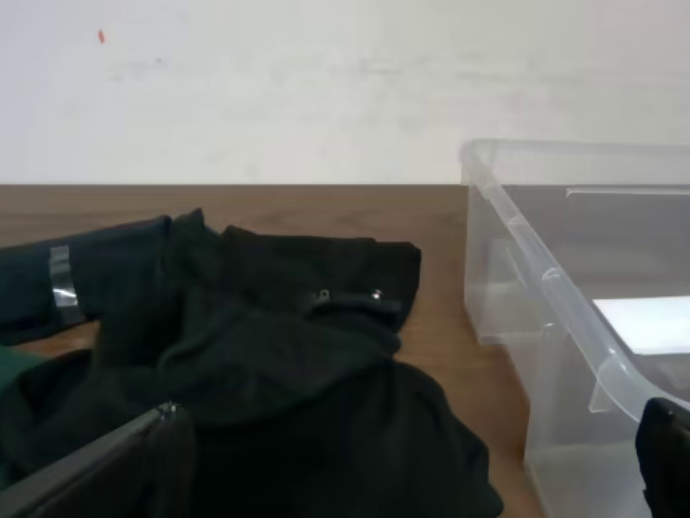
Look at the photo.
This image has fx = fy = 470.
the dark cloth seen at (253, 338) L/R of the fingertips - Left
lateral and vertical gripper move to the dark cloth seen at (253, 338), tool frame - Left: 3.3 in, then down: 3.2 in
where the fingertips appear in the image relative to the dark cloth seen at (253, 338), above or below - Below
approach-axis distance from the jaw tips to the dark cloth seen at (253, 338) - 5.6 in
